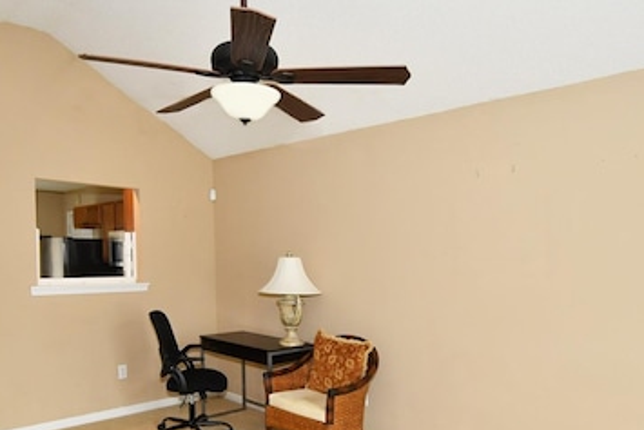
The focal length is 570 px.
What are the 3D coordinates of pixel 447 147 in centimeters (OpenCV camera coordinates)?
(76, -41, 377)

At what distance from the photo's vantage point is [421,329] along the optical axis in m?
3.86

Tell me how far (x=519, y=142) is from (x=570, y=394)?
1.40 metres

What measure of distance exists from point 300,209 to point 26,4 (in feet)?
8.23

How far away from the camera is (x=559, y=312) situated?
3.27m

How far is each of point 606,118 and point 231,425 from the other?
3294 millimetres

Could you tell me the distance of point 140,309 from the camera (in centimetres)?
485

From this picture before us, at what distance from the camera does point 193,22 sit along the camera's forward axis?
371cm

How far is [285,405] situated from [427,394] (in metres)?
0.93

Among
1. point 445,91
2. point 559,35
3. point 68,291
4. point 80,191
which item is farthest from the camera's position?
point 80,191

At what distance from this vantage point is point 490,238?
356 cm

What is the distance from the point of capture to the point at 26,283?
408cm

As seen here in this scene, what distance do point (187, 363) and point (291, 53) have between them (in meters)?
2.33

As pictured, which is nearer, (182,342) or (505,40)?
(505,40)

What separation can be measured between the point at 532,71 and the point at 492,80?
22cm

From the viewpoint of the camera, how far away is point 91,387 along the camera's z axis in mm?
4429

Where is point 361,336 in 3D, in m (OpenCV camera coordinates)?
(0.28, 0.90, 4.21)

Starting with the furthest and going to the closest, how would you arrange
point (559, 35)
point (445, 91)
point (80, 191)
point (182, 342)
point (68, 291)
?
point (80, 191) → point (182, 342) → point (68, 291) → point (445, 91) → point (559, 35)

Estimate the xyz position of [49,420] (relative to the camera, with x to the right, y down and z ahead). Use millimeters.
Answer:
(-2156, 1630, 4138)

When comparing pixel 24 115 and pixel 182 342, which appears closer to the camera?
pixel 24 115

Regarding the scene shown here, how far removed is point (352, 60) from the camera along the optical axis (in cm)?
358

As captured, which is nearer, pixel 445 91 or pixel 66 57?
pixel 445 91

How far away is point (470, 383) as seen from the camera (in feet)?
11.8
